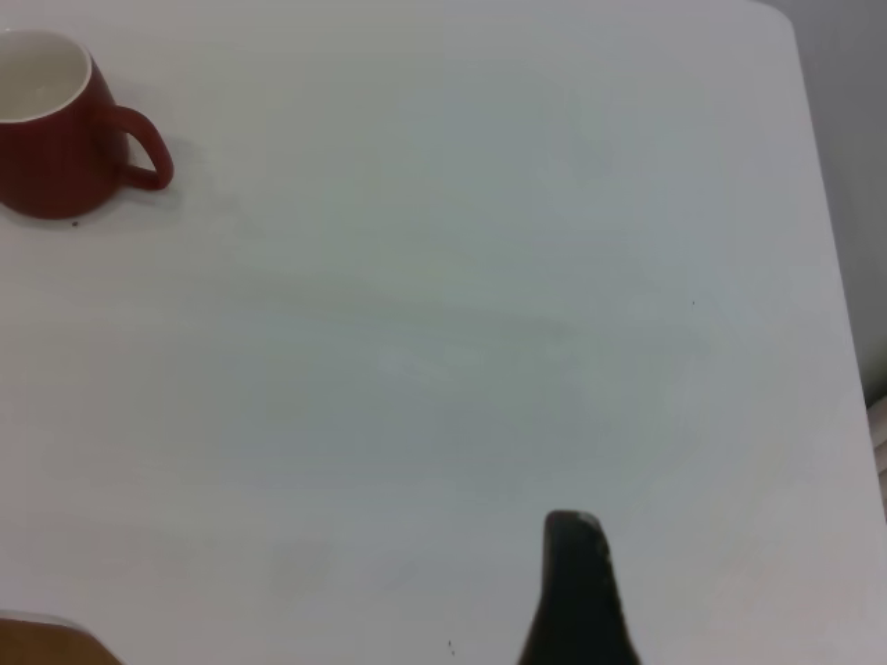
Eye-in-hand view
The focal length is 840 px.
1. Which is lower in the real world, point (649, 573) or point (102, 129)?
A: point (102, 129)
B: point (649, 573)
B
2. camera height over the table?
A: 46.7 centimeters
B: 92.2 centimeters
A
